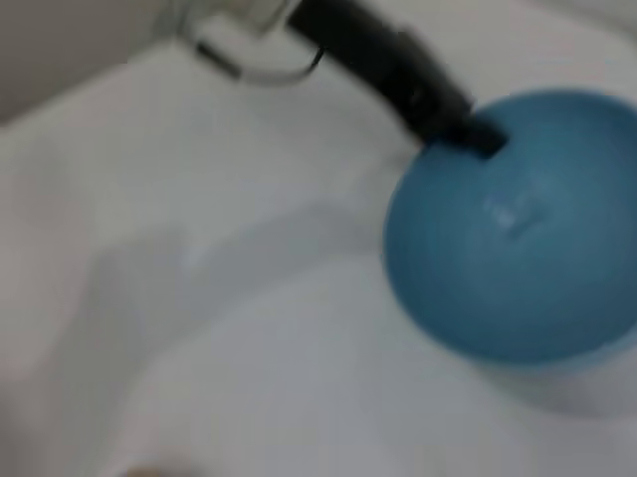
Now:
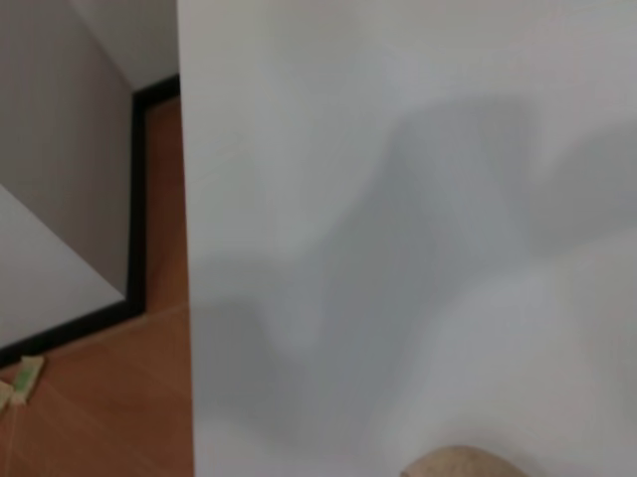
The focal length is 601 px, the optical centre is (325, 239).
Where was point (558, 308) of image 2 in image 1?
[205, 395]
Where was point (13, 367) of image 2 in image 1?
out of view
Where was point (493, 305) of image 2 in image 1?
[166, 405]
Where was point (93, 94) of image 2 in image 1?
out of view
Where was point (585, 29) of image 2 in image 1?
[226, 196]
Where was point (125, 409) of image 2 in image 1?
out of view
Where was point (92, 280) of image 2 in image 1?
out of view
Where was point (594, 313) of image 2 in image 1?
[226, 392]
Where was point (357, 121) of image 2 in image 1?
[73, 288]
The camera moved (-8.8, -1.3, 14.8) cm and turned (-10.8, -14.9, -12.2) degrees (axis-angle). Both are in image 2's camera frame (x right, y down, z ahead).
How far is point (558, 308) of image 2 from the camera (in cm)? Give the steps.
Same point in image 1: (205, 395)
Lens distortion: small
Without the rotation = (205, 395) rotated by (10.8, 14.9, 12.2) degrees = (346, 266)
Shift in x = 346 - 558 = -212 px
Pixels from centre = 346 - 325 = 21 px
Depth = (focal length * move right - pixels from centre * move ahead) / shift = (601 * (-8.8) - 21 * 14.8) / (-212) = (-5288.8 - 310.8) / (-212) = -5599.6 / (-212) = 26.4 cm
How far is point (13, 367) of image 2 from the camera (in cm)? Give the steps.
Same point in image 1: out of view, so can't triangulate
Depth: about 138.1 cm
